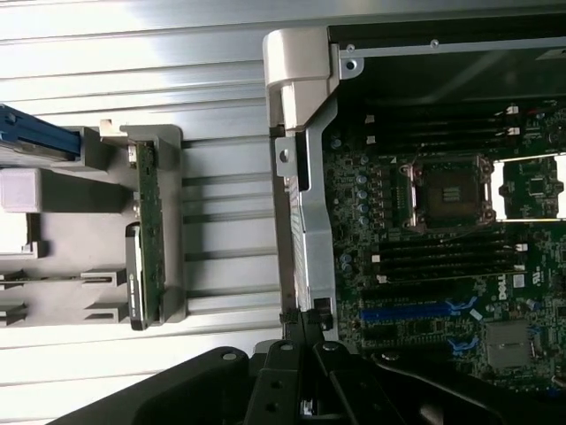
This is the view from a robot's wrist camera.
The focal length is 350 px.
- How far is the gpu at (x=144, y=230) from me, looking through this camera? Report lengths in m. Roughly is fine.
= 0.29
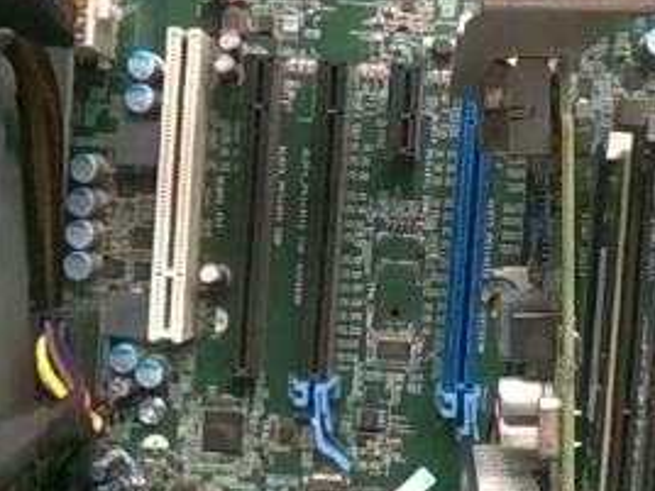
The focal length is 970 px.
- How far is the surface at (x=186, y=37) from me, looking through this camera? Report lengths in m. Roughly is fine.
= 0.27
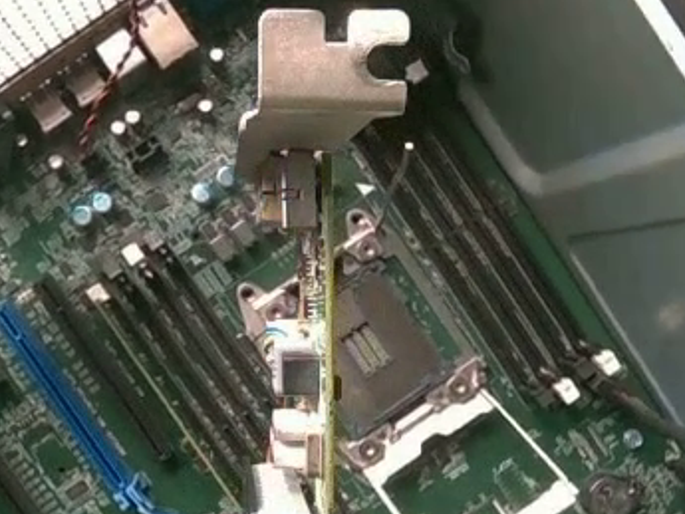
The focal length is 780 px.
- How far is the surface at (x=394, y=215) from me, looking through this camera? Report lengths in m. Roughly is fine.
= 0.34
